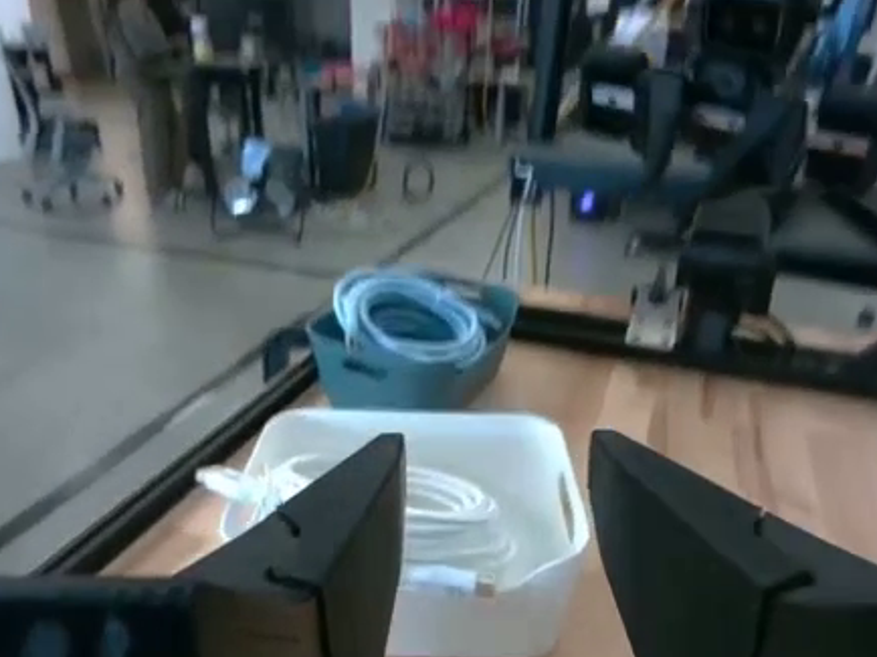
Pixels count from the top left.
- Where is the white bin near (504, 449) left-right relative to the gripper fingers, and how far in centimetres?
- 3 cm to the right
- I'd like the distance from the camera to the white bin near (504, 449). Measure in centimetres.
- About 43 cm
